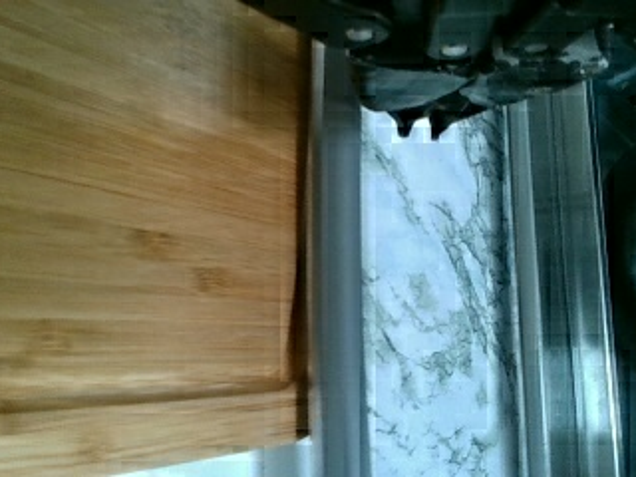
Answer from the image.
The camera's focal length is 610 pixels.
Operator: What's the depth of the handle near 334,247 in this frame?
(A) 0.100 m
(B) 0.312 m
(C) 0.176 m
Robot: C
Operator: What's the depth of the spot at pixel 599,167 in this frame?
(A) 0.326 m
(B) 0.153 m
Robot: A
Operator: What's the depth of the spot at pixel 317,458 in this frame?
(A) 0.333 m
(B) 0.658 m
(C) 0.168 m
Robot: C
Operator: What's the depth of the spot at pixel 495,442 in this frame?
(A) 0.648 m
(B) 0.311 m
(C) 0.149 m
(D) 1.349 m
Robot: B
